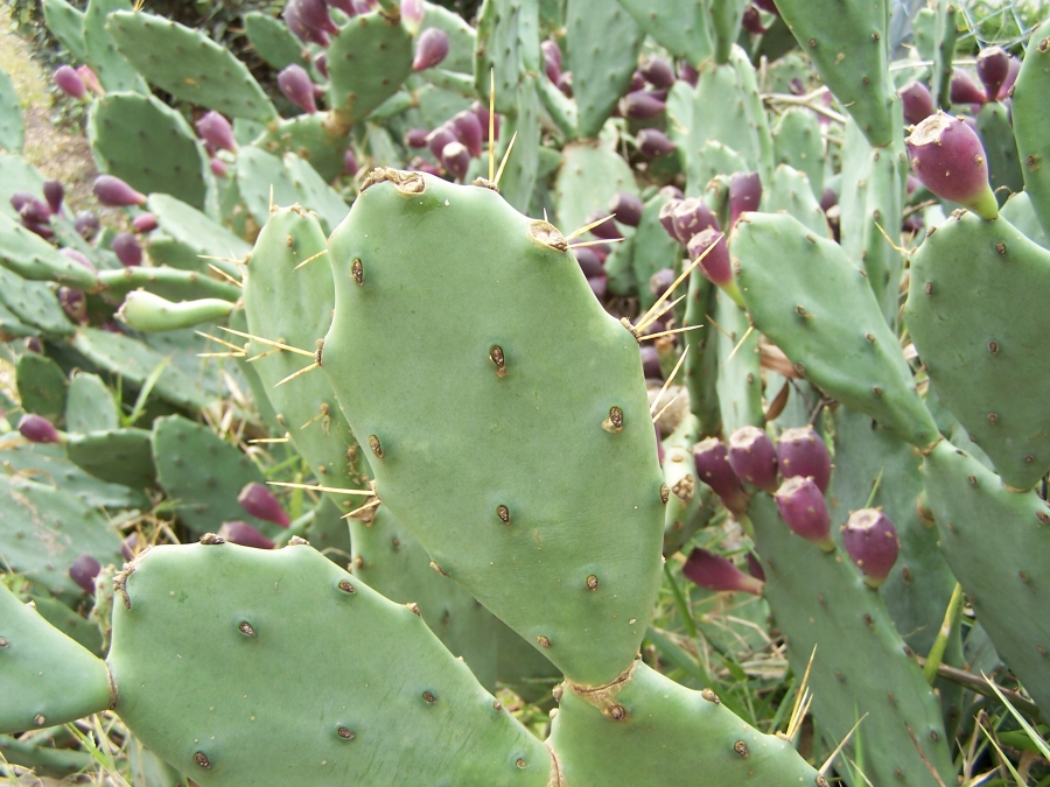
The camera sees the green cactus pad @ (501, 415) at a depth of 20.5 inches.
Tip to tip, the red prickly pear fruit @ (952, 163) measures about 2.1 inches.
End to end, the green cactus pad @ (501, 415) spans about 8.5 inches.
